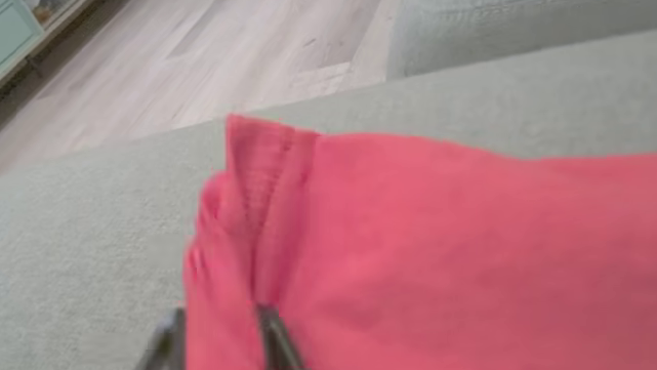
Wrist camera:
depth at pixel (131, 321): 0.193 m
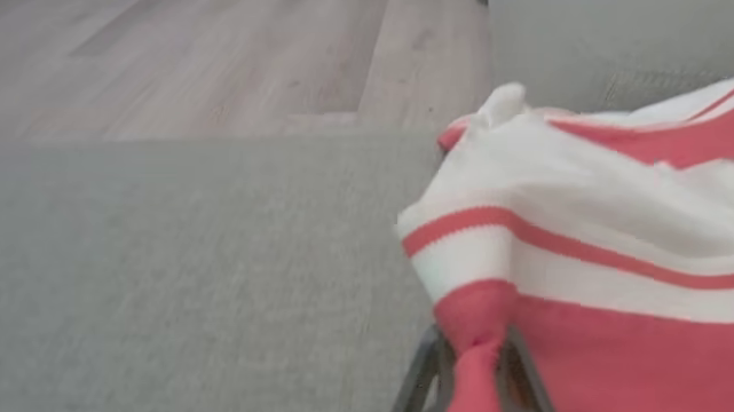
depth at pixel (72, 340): 0.171 m
